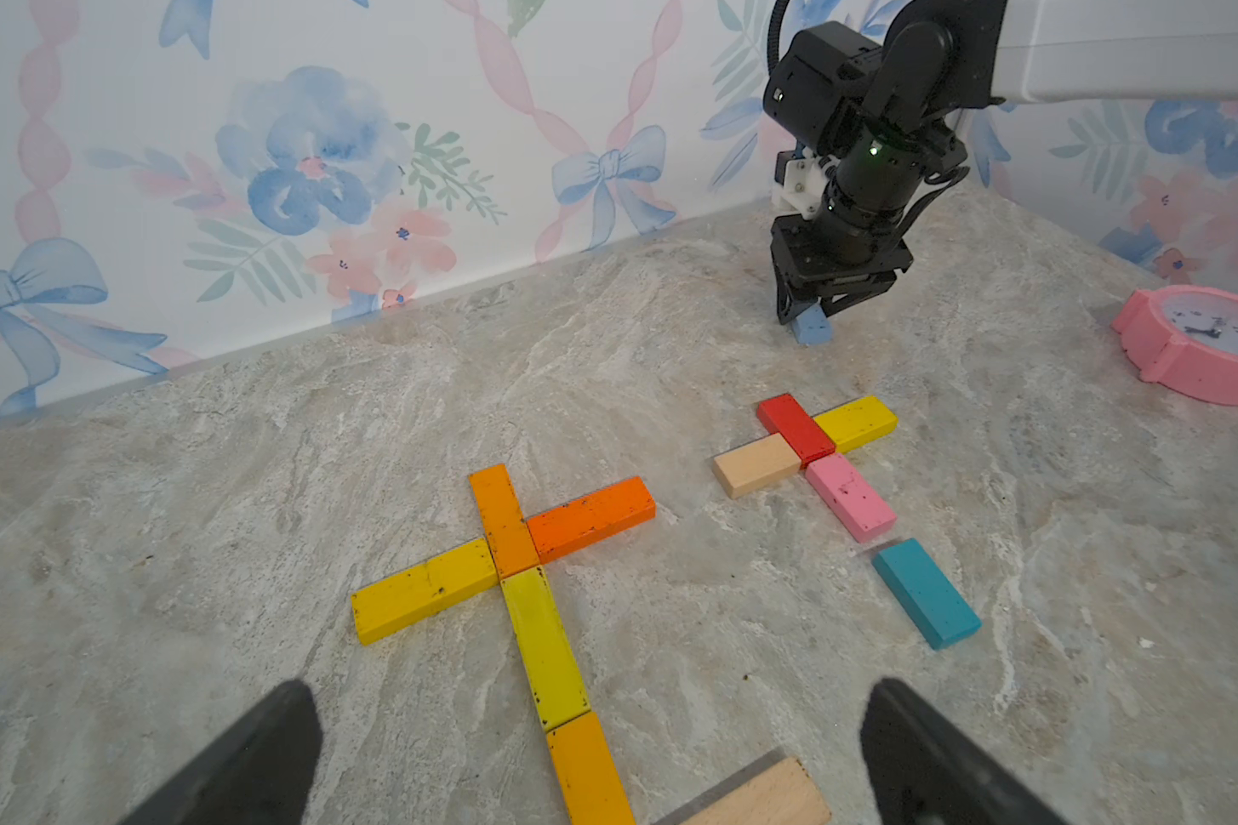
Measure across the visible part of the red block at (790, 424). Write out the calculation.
Actual size ≈ 5.8 cm
Opposite edges: (769, 400), (819, 457)
Size in the image = √((819 - 769)² + (457 - 400)²) = 76 px
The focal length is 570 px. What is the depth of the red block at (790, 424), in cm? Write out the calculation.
Distance = focal length · actual size / size in the image = 570 · 5.8 / 76 = 43.5 cm
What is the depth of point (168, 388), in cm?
52.6
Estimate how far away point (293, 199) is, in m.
0.53
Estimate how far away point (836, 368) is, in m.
0.52
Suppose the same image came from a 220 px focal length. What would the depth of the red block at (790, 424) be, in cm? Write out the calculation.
Distance = focal length · actual size / size in the image = 220 · 5.8 / 76 = 16.8 cm
